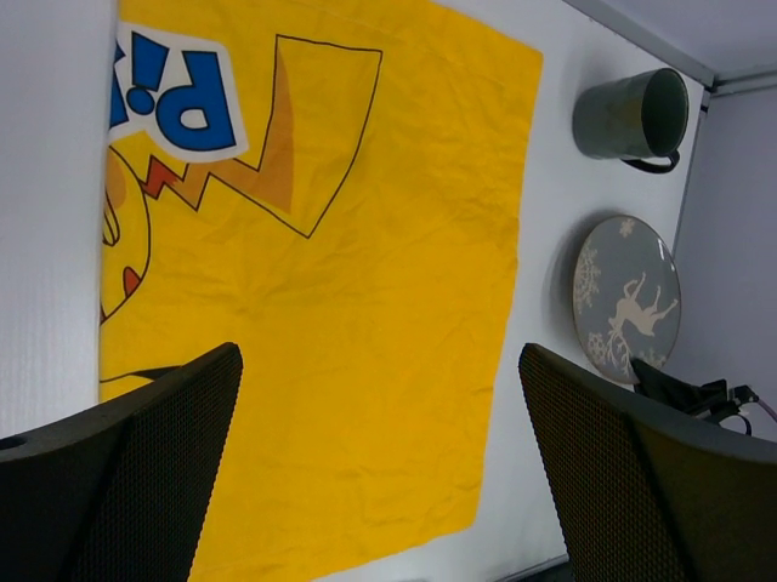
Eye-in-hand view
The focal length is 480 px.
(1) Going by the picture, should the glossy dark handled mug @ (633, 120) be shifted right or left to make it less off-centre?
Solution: left
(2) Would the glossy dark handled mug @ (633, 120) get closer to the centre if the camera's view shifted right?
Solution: yes
